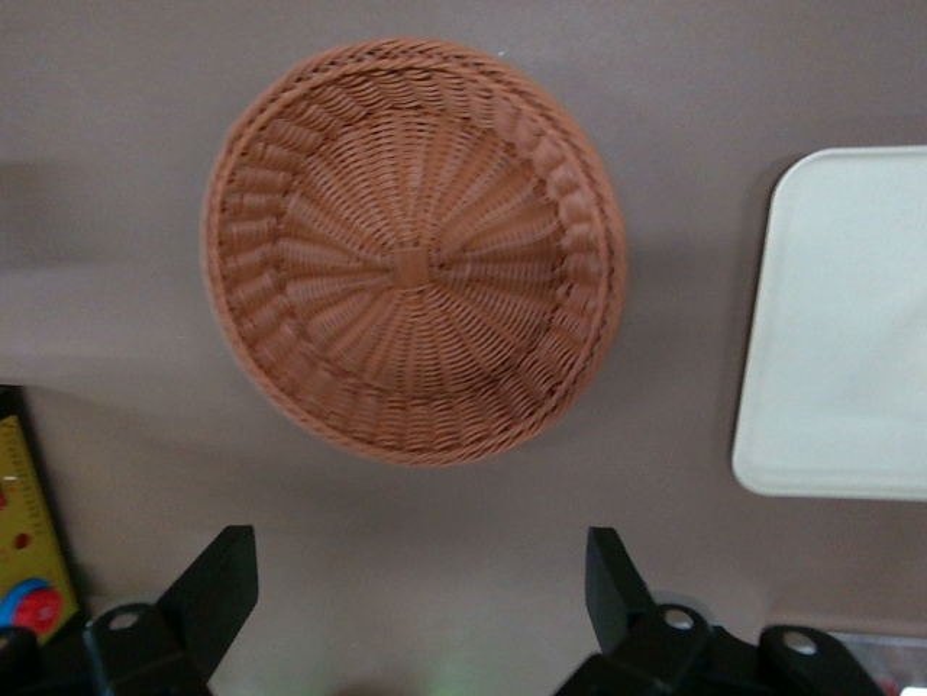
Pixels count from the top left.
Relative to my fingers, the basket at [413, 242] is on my left.
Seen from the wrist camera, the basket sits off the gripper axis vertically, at 92 mm up.
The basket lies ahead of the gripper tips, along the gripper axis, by 271 mm.
